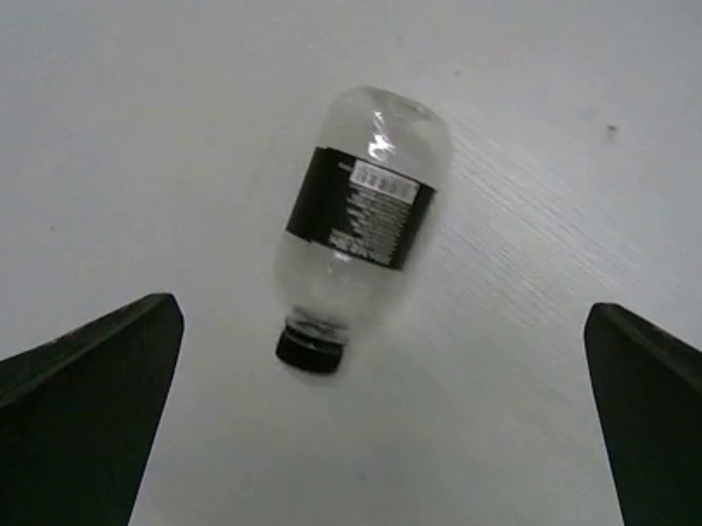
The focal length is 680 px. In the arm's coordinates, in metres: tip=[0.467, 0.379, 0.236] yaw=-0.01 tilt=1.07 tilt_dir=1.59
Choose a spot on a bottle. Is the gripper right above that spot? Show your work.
Bottle: at (372, 180)
Where the gripper would land: (418, 345)
Offset right in the picture ≈ -0.020 m
Offset up in the picture ≈ 0.073 m
Picture right, in the arm's axes = (cos(yaw), sin(yaw)) = (cos(-0.01), sin(-0.01)) = (1.000, -0.010)
Picture up, in the arm's axes = (-sin(yaw), cos(yaw)) = (0.010, 1.000)
Move = offset right * picture right + offset up * picture up = -0.020 * (1.000, -0.010) + 0.073 * (0.010, 1.000) = (-0.019, 0.073) m
New position = tip + move = (0.467, 0.379) + (-0.019, 0.073) = (0.448, 0.452) m
Distance to move = sqrt((-0.019)^2 + 0.073^2) = 0.075 m
Lined up (within 0.02 m)? 0.075 >= 0.02, so no
